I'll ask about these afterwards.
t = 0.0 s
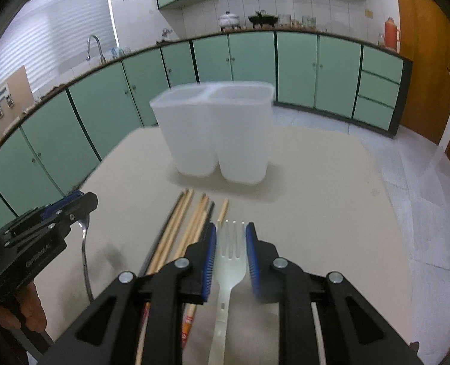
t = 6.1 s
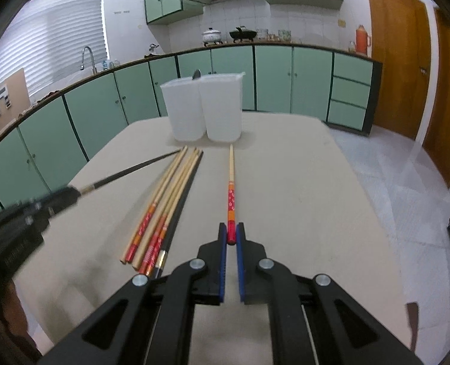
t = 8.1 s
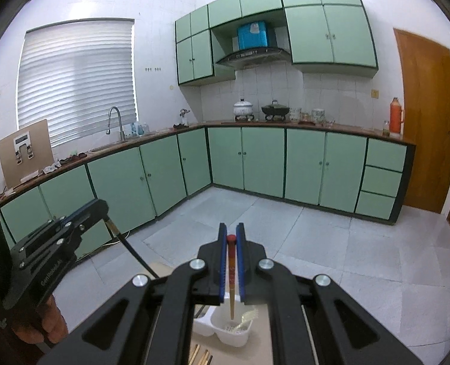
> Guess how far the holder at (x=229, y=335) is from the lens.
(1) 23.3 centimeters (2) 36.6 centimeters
(1) 23.3 centimeters
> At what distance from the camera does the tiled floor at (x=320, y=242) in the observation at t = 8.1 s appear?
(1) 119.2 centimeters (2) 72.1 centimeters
(1) 119.2 centimeters
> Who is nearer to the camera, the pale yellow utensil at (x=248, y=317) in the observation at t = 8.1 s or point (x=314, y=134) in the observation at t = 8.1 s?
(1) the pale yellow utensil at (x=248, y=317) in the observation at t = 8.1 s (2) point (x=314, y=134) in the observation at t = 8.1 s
(1) the pale yellow utensil at (x=248, y=317) in the observation at t = 8.1 s
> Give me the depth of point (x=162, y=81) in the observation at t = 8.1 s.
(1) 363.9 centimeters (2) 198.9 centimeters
(2) 198.9 centimeters
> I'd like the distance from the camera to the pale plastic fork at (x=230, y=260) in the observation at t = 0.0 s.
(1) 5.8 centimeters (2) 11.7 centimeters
(2) 11.7 centimeters
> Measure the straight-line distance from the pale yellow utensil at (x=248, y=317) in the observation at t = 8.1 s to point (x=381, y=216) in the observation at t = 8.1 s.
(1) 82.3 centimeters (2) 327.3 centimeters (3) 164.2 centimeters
(3) 164.2 centimeters
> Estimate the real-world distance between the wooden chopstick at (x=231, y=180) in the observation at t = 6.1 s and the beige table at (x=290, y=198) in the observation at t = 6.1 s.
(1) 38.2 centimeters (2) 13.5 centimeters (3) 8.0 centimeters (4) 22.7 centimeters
(3) 8.0 centimeters
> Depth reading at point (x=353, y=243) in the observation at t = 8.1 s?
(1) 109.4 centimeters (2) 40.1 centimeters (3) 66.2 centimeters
(1) 109.4 centimeters
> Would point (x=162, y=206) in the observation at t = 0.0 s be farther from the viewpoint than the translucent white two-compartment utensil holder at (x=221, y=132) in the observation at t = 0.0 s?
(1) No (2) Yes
(2) Yes
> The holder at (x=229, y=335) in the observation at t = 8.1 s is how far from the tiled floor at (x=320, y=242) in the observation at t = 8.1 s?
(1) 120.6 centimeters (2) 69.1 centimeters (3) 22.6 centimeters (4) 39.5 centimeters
(1) 120.6 centimeters
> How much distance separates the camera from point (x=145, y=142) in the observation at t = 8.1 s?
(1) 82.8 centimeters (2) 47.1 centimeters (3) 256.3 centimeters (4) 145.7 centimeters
(4) 145.7 centimeters
